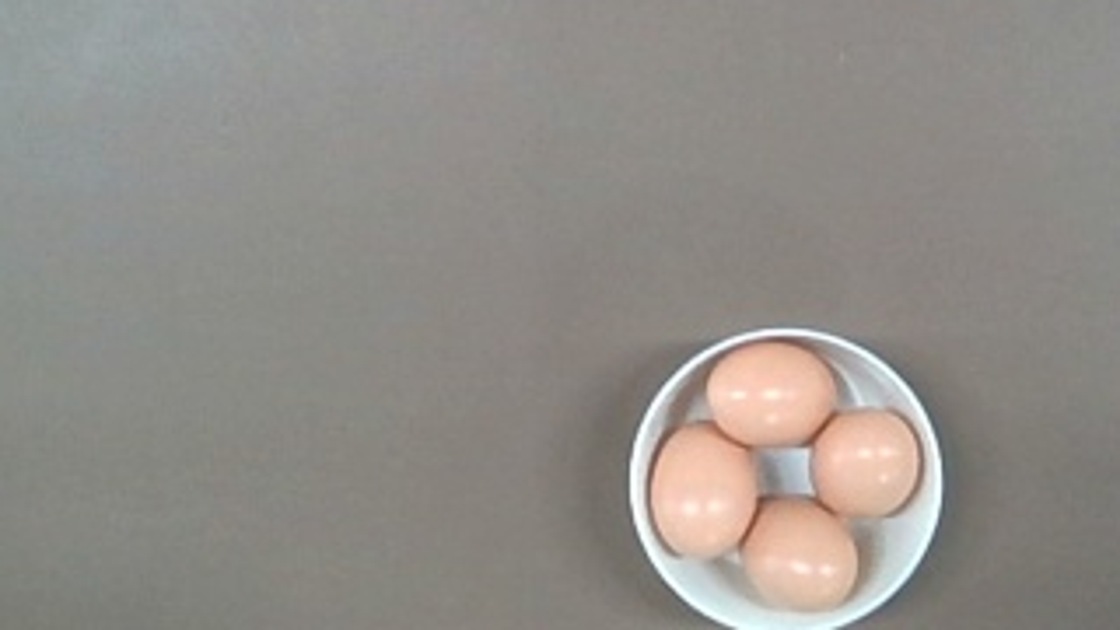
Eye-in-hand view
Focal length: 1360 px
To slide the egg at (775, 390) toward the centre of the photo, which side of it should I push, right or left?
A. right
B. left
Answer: A. right
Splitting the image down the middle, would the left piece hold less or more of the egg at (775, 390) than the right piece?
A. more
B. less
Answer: B. less
